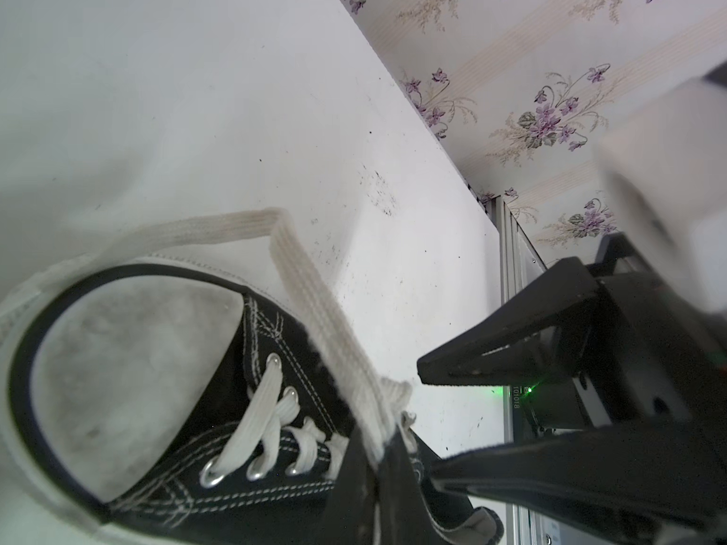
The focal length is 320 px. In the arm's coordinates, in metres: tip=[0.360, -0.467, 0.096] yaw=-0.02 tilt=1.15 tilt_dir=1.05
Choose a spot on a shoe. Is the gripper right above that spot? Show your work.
Shoe: at (147, 380)
Where the gripper would land: (299, 435)
Gap right in the picture ≈ -0.052 m
Gap up in the picture ≈ 0.015 m
Picture right, in the arm's axes = (cos(yaw), sin(yaw)) = (cos(-0.02), sin(-0.02)) = (1.000, -0.020)
Picture up, in the arm's axes = (-sin(yaw), cos(yaw)) = (0.020, 1.000)
Move = gap right × picture right + gap up × picture up = -0.052 × (1.000, -0.020) + 0.015 × (0.020, 1.000) = (-0.052, 0.016) m
New position = tip + move = (0.360, -0.467) + (-0.052, 0.016) = (0.308, -0.451) m
Distance to move = √((-0.052)² + 0.016²) = 0.054 m
Lined up (within 0.02 m)? 0.054 ≥ 0.02, so no
